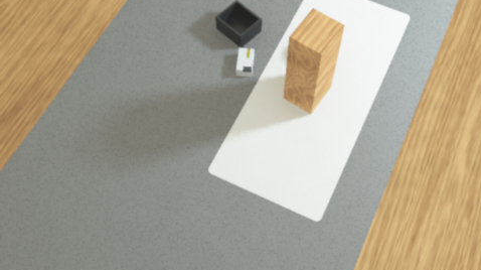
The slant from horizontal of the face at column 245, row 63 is 0°.
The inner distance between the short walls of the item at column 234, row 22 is 62 mm.
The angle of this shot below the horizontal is 63°.
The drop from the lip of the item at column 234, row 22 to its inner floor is 35 mm.
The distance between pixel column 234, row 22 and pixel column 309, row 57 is 288 mm.
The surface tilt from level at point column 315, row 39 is 0°.
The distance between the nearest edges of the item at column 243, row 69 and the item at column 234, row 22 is 13 mm.
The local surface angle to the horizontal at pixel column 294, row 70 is 90°.
